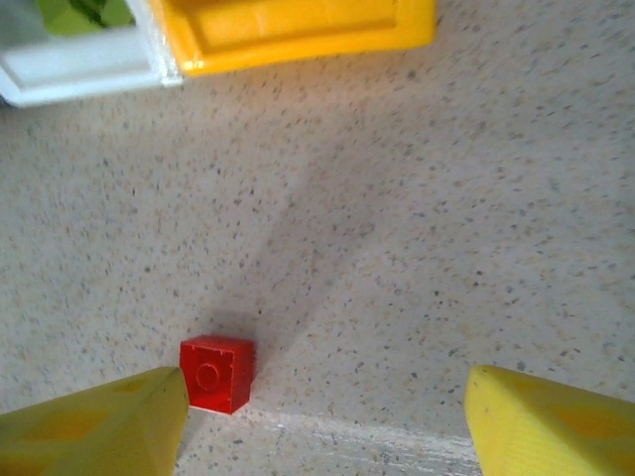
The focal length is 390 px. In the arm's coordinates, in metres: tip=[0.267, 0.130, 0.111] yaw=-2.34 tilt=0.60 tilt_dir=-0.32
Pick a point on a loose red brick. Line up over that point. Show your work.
Loose red brick: at (215, 373)
Spot straight below the gripper: (383, 328)
Gap right in the picture ≈ -0.080 m
Gap up in the picture ≈ -0.021 m
Picture right, in the arm's axes = (cos(yaw), sin(yaw)) = (cos(-2.34), sin(-2.34)) = (-0.696, -0.718)
Picture up, in the arm's axes = (-sin(yaw), cos(yaw)) = (0.718, -0.696)
Move = gap right × picture right + gap up × picture up = -0.080 × (-0.696, -0.718) + (-0.021) × (0.718, -0.696) = (0.041, 0.072) m
New position = tip + move = (0.267, 0.130) + (0.041, 0.072) = (0.308, 0.202) m
Length of the move = √(0.041² + 0.072²) = 0.083 m
Lined up already (within 0.02 m)? 0.083 ≥ 0.02, so no
